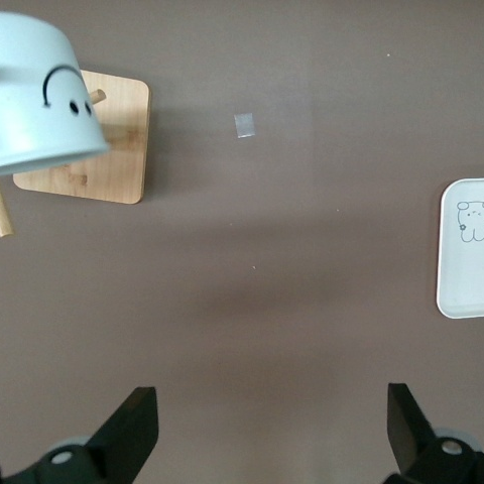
lateral and vertical TCP move to the white mug located at x=35, y=120	6in to the left and 5in up
the white mug located at x=35, y=120 approach depth from the gripper tips	4in
